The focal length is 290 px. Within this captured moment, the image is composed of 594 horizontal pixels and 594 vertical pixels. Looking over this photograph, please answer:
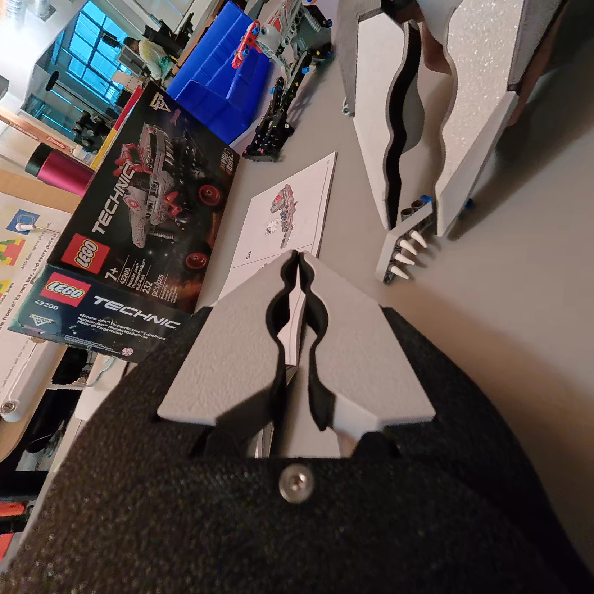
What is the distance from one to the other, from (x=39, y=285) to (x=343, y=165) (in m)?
0.289

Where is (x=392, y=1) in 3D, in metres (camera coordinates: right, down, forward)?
(0.043, -0.134, 0.125)

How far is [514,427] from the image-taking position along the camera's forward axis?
112 millimetres

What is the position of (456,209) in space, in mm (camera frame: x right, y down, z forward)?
(78, -43, 139)

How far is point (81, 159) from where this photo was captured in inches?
76.19

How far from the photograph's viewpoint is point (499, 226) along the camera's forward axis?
0.464 feet

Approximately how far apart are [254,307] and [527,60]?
0.133 m

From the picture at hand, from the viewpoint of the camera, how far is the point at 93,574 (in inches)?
1.67

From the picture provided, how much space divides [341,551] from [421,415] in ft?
0.106

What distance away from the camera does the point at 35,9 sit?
4.745 m

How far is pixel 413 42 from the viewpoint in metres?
0.127

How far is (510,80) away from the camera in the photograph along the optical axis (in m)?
0.105

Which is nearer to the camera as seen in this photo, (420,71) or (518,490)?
(518,490)

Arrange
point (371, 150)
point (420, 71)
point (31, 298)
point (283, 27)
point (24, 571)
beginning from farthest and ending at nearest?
point (283, 27), point (31, 298), point (420, 71), point (371, 150), point (24, 571)

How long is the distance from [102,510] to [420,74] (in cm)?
30.5

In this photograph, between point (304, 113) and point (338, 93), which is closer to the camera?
point (338, 93)

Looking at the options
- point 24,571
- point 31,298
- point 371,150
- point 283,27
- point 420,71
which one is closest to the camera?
point 24,571

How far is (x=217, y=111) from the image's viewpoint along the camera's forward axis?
17.04 inches

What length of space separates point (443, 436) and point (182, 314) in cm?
31.5

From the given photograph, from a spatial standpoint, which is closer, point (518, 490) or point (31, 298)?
point (518, 490)

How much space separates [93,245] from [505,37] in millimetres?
325

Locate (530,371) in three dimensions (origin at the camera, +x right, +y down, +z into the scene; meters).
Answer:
(0.092, 0.029, 0.115)

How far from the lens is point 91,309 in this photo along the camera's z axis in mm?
290
